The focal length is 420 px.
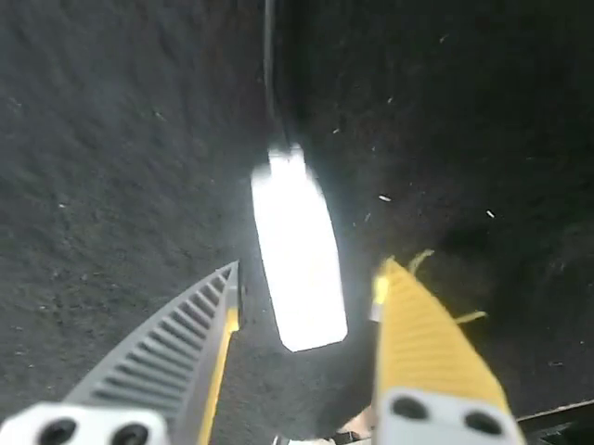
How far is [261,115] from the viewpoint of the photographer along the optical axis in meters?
0.128

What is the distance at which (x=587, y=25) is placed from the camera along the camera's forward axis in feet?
0.394

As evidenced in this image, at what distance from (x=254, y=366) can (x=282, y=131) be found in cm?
10.4

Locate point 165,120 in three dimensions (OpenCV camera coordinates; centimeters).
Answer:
(-3.6, -2.9, 12.7)

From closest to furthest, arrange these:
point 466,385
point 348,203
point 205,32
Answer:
point 466,385
point 205,32
point 348,203

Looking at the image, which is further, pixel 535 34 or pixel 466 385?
pixel 535 34

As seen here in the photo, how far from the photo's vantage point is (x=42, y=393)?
18.1 centimetres

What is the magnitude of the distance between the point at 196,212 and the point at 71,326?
0.237ft

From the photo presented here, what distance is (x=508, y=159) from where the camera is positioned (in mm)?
139

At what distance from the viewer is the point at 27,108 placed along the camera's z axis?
0.124m

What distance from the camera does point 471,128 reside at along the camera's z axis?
13.4 cm

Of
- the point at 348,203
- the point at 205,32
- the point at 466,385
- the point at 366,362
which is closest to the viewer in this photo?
the point at 466,385

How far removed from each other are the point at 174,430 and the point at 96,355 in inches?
4.60

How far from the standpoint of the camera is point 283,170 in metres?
0.130

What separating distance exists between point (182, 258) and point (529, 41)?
0.129m

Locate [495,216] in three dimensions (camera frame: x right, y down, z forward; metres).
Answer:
(0.074, 0.000, 0.150)

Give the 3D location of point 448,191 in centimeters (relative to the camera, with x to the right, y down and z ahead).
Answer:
(5.6, -0.8, 14.5)

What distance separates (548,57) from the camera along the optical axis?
0.408ft

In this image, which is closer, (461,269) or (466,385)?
(466,385)

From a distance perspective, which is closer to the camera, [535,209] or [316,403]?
[535,209]

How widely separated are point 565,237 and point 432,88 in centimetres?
7.9

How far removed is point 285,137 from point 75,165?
0.066 meters

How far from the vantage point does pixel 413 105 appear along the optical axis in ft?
0.426
